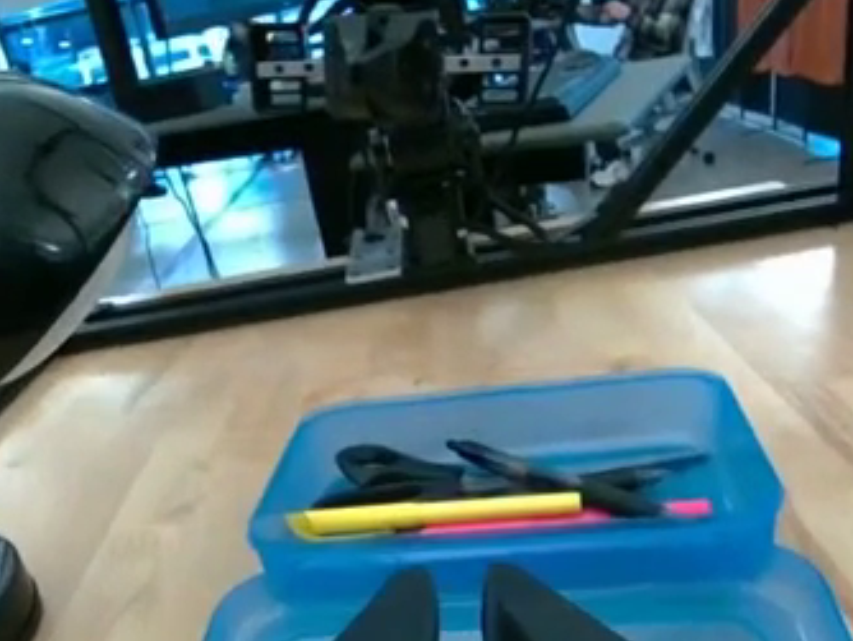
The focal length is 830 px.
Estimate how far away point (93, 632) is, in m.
0.366
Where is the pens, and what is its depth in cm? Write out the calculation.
Position in the image: (499, 512)
Endpoints: (289, 526), (580, 503)
Size in the image = √((580 − 289)² + (526 − 503)²) = 292 px
Physical size ≈ 12.6 cm
Depth = focal length × physical size ÷ size in the image = 830 × 12.6 ÷ 292 = 35.8 cm
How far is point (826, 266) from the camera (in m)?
0.583
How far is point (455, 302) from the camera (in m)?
0.658
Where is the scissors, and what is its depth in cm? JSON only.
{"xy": [420, 476], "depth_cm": 41.2}
